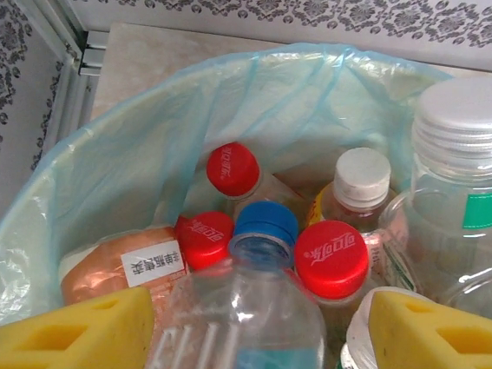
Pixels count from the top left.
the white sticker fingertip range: 64 mm
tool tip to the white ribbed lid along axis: 48 mm
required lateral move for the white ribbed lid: Right
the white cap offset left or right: 54 mm right
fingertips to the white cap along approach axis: 99 mm
